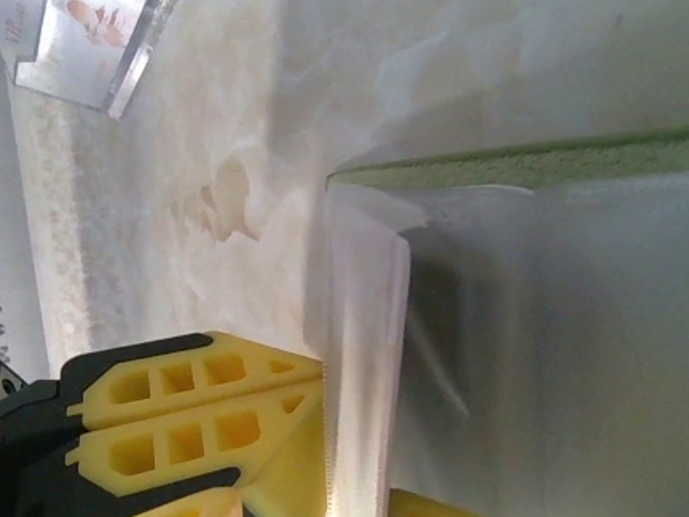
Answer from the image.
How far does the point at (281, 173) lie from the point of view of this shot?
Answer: 7.0 inches
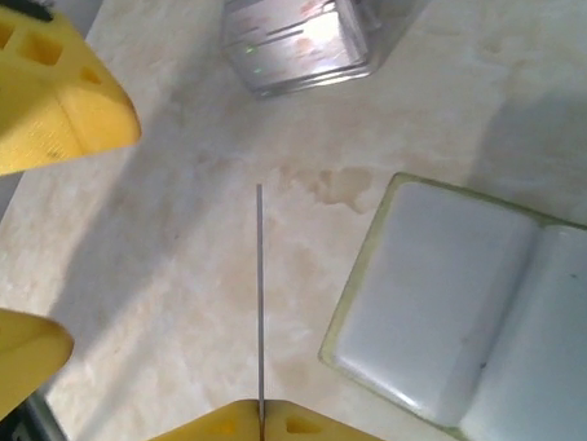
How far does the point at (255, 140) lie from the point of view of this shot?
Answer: 14.9 inches
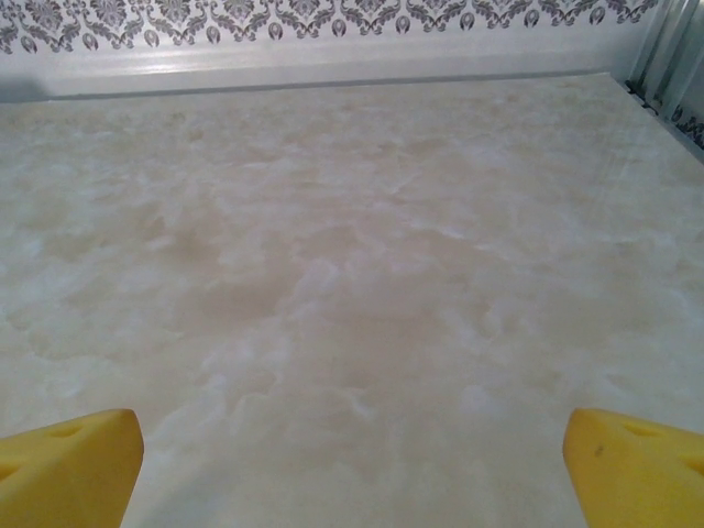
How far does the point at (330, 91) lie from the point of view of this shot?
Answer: 15.8 inches
